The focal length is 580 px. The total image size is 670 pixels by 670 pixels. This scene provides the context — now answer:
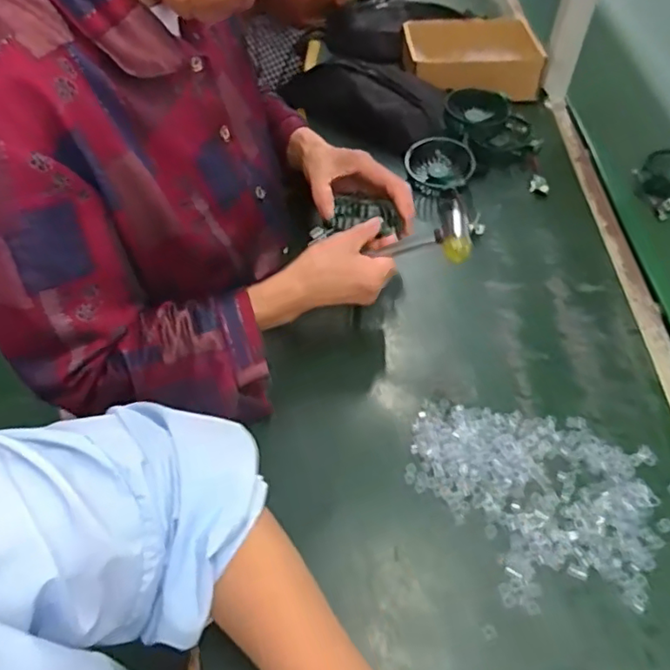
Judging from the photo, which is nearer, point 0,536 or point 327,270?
point 0,536

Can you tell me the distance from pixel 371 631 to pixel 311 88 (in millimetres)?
801

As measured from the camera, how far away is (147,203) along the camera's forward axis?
492mm

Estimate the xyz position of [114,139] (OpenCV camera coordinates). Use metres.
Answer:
(-0.176, -0.156, 0.452)

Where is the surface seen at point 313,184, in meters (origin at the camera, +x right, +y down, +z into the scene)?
(-0.024, -0.168, 0.641)

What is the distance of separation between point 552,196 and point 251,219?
1.343 ft

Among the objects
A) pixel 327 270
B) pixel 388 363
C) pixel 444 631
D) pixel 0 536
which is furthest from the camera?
pixel 388 363

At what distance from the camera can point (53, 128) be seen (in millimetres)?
405

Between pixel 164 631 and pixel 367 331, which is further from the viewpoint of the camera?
pixel 367 331

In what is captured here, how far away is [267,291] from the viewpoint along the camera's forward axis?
539mm

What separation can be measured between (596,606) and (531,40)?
921mm

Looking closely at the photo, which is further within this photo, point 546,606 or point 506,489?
point 506,489

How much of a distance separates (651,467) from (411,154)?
1.579ft

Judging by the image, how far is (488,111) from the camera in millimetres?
842

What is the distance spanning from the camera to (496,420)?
543mm

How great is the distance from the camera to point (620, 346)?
606 millimetres

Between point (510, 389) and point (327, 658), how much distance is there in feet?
1.043

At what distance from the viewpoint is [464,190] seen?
0.757m

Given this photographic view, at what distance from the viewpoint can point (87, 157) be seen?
0.426 meters

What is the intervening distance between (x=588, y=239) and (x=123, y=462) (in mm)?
611

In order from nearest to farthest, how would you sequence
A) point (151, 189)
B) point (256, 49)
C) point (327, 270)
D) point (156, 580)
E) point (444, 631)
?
point (156, 580), point (444, 631), point (151, 189), point (327, 270), point (256, 49)

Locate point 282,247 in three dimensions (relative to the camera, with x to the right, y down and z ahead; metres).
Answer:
(-0.062, -0.102, 0.672)

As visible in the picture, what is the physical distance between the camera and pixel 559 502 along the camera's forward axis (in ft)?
1.613
